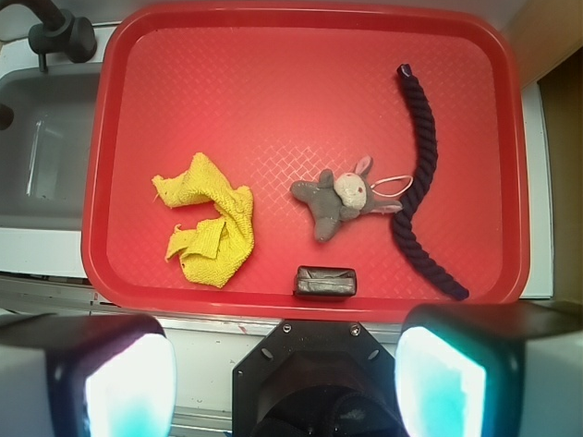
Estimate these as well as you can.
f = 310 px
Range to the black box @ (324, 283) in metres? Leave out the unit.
0.245
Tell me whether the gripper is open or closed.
Open
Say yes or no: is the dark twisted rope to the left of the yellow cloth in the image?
No
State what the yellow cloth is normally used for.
Wiping and cleaning
